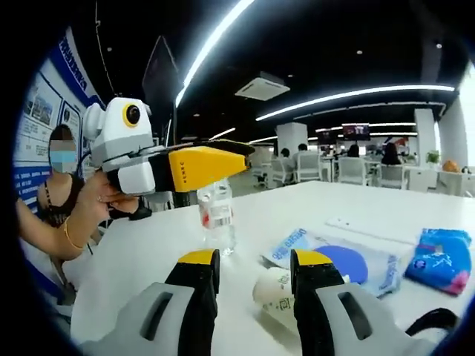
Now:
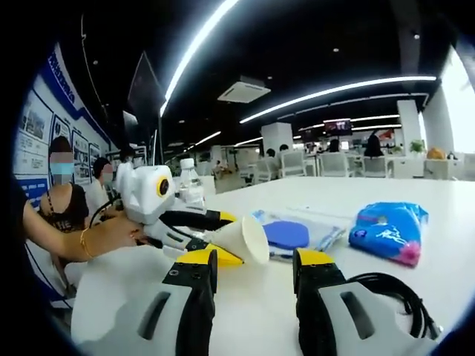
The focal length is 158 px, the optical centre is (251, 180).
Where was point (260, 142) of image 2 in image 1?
[274, 141]
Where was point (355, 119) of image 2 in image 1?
[372, 124]
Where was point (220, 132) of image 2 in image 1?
[234, 128]
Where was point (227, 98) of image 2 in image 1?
[245, 93]
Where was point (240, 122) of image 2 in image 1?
[257, 119]
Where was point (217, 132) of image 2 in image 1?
[232, 128]
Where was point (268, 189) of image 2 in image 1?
[289, 194]
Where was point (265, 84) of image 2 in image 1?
[285, 82]
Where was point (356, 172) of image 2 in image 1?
[373, 179]
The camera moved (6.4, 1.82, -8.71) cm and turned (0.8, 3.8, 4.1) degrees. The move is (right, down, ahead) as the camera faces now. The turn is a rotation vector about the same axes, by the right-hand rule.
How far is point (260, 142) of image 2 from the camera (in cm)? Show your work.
Same point in image 1: (274, 141)
Lens distortion: small
Without the rotation = (274, 141) rotated by (-0.8, -3.8, -4.1) degrees = (261, 142)
Parallax in x = 261 - 260 = 1 px, too small to triangulate
Estimated depth ≈ 519.8 cm
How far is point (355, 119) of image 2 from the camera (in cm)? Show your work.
Same point in image 1: (372, 124)
Lens distortion: too large to triangulate
Estimated depth ≈ 389.6 cm
